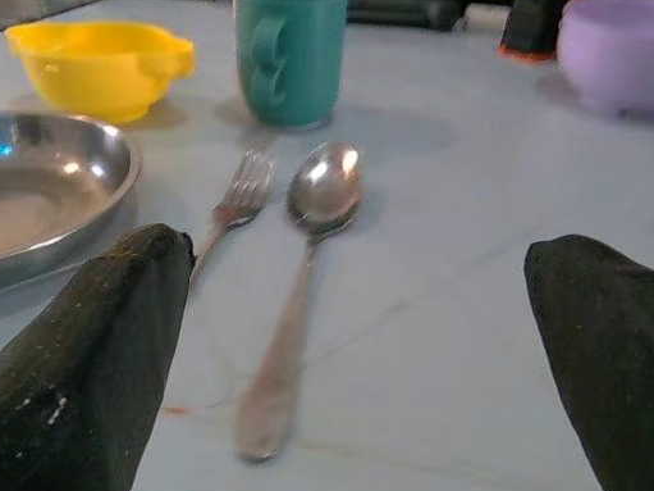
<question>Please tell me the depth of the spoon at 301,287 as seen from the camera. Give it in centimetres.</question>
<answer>23.9 cm.</answer>
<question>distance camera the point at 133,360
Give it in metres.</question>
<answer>0.072 m.</answer>
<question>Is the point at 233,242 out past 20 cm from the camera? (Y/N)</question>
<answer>Y.</answer>
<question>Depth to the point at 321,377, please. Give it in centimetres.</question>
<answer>19.9 cm.</answer>
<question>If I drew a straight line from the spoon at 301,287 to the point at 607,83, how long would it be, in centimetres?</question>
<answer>34.3 cm.</answer>
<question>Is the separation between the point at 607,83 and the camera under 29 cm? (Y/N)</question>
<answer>N.</answer>
